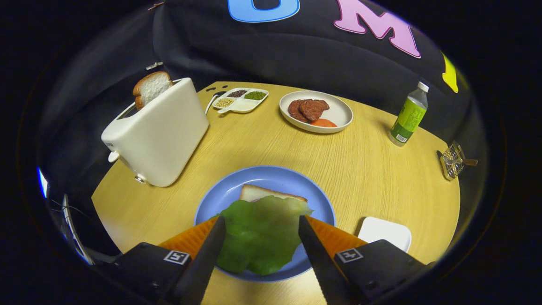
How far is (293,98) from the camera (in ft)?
1.423

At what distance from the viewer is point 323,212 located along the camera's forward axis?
198 mm

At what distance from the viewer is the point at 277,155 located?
0.304 meters

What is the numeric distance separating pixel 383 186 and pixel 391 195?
3.1 centimetres

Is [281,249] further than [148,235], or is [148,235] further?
[148,235]

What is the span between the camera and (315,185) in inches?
8.36

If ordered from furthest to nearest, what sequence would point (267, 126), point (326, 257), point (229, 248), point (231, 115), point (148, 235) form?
point (231, 115), point (267, 126), point (148, 235), point (229, 248), point (326, 257)

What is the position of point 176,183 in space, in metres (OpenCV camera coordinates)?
(-0.190, 0.069, 0.262)

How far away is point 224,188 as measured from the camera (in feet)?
0.731

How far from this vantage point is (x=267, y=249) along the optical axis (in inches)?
5.61

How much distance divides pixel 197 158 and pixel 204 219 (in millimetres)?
168

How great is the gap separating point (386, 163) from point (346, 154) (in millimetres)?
108

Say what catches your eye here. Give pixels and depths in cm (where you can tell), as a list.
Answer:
- divided dish [241, 100]: 43.5 cm
- plate [223, 196]: 21.9 cm
- bread [260, 192]: 21.2 cm
- bottle [409, 115]
- toaster [157, 135]: 19.8 cm
- leafy greens [260, 233]: 15.4 cm

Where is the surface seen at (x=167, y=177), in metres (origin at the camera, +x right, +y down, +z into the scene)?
(-0.190, 0.051, 0.234)

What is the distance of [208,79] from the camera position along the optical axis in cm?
67.2

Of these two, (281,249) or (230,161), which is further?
(230,161)

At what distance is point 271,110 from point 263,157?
190 millimetres

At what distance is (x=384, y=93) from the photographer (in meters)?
0.432
